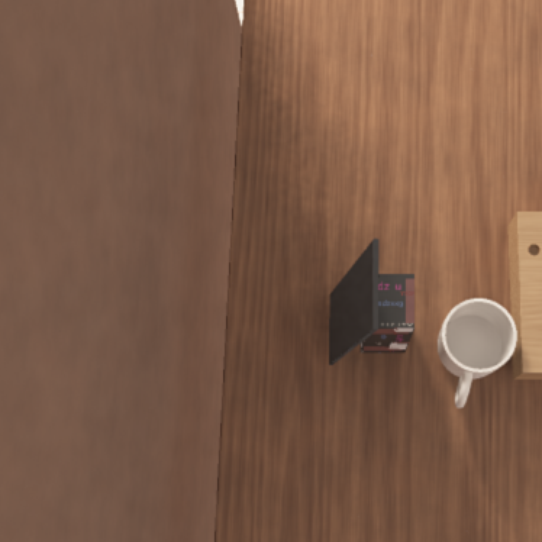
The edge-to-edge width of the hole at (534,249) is 14 mm.
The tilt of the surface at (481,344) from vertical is 90 degrees.
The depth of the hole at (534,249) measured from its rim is 9 mm.
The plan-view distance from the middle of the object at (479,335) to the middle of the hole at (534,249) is 123 mm.
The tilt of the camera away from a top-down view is 14 degrees.
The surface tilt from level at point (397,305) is 0 degrees.
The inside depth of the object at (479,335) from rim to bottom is 75 mm.
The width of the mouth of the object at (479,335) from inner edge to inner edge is 76 mm.
